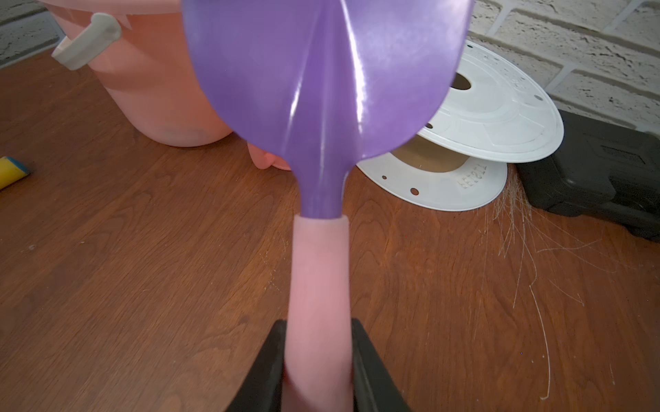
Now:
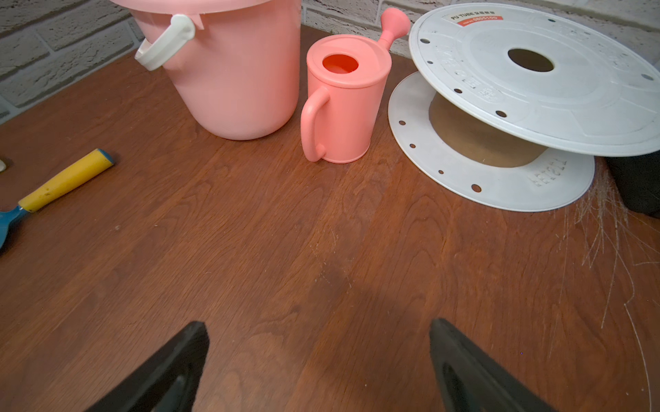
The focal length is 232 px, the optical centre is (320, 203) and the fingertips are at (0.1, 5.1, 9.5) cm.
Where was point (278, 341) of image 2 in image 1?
[225, 355]
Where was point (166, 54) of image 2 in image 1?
[89, 54]
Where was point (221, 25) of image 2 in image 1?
[153, 27]
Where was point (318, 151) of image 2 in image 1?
[267, 159]
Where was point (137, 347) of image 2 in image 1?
[55, 384]
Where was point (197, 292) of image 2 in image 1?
[132, 313]
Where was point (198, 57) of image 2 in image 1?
[129, 59]
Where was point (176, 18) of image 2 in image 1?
[97, 17]
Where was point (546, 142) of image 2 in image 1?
[463, 151]
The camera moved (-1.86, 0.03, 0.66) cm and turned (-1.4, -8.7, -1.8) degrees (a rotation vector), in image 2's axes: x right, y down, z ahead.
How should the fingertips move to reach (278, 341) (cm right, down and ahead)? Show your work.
Match in image 1: (225, 355)
Lens distortion: small
Corrected for the turn = (225, 355) rotated by (1.4, 8.7, 1.8) degrees = (261, 338)
Shift in x = 261 - 278 = -17 px
Pixels from centre = 261 - 320 = -59 px
Depth = (focal length * move right - pixels from centre * move ahead) / shift = (232 * (-1.86) - (-59) * 0.66) / (-17) = (-431.52 - (-38.94)) / (-17) = -392.58 / (-17) = 23.1 cm
Right of the camera: about -4.1 cm
Down from the camera: about 12.9 cm
From the fingertips = (right, down, depth) - fingertips = (-4.1, 12.9, 23.1) - (0.1, 5.1, 9.5) = (-4.2, 7.8, 13.6) cm
Is that point where the fingertips would close? no
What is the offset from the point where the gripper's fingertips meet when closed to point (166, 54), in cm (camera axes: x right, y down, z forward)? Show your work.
Match in image 1: (89, 54)
Lens distortion: small, but non-square pixels can throw off triangulation
Depth: about 20.7 cm
Right of the camera: about -13.7 cm
Down from the camera: about -12.4 cm
From the fingertips = (right, down, depth) - fingertips = (-13.7, -12.4, 20.7) - (0.1, 5.1, 9.5) = (-13.8, -17.5, 11.2) cm
Is that point where the fingertips would close? no
